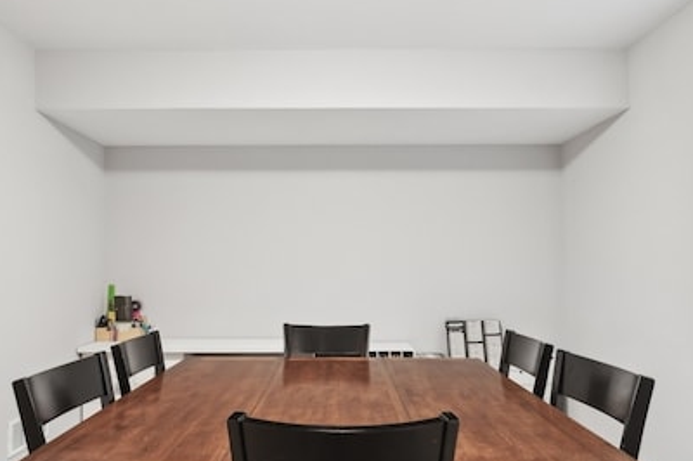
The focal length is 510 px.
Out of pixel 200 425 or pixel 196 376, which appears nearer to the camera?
pixel 200 425

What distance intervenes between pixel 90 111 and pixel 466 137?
7.69ft

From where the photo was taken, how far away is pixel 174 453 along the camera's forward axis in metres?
1.13

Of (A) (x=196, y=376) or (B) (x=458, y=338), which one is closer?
(A) (x=196, y=376)

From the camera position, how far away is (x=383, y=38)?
9.18 feet

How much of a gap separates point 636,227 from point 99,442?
8.95ft

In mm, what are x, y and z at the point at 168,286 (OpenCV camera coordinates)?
(-1285, 416, 3713)

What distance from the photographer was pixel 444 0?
2.41m

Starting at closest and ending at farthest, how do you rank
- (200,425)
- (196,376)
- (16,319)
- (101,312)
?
(200,425), (196,376), (16,319), (101,312)

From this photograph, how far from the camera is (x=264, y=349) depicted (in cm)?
334

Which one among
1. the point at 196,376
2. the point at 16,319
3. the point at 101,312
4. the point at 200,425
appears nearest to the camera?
the point at 200,425

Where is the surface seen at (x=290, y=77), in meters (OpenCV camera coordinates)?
(-0.31, -0.85, 2.92)

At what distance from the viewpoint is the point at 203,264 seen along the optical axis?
3738mm

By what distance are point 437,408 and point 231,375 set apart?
2.77 feet

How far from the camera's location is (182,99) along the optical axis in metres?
2.92

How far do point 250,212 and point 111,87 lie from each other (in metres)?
1.22

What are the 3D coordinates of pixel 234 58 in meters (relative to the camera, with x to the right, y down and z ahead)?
(-0.62, -0.96, 2.94)

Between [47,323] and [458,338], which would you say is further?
[458,338]

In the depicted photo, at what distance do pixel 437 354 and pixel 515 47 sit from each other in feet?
6.80

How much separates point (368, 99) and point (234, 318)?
184 centimetres

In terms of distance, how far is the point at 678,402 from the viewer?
7.84 feet

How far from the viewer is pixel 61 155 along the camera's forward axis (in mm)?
3171

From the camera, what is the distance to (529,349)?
1.86 m
